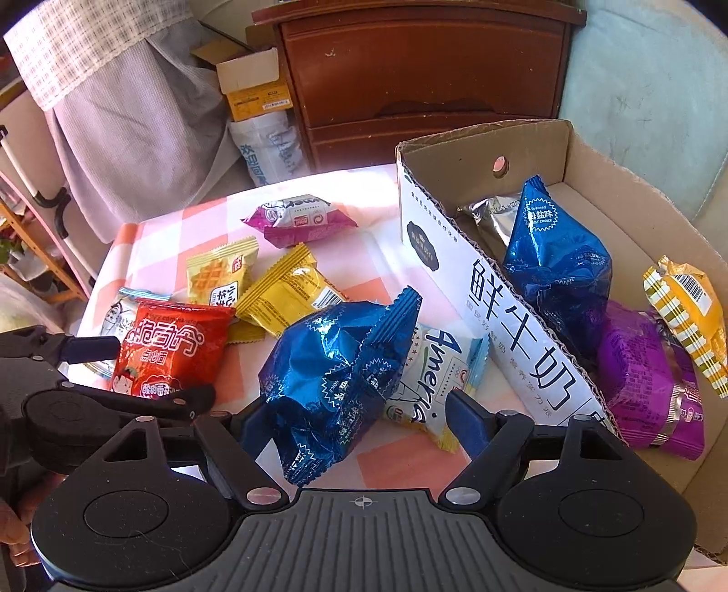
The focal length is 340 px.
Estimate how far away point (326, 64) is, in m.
0.39
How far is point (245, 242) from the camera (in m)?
0.25
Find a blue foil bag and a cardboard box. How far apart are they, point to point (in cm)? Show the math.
Blue foil bag: pixel (330, 375), depth ~ 11.5 cm
Cardboard box: pixel (443, 171), depth ~ 22.1 cm
Offset across the image ~ 14.0 cm
Depth offset = 22.1 - 11.5 = 10.6 cm
Distance = sqrt(offset across the image**2 + depth offset**2) = sqrt(14.0**2 + 10.6**2) = 17.6 cm
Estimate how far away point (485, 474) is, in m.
0.06
